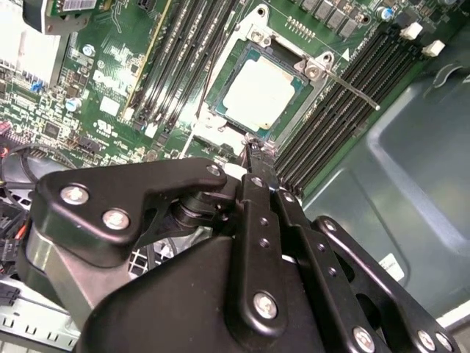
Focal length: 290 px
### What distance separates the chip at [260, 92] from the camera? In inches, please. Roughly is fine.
approximately 8in

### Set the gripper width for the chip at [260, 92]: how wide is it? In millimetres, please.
approximately 42mm

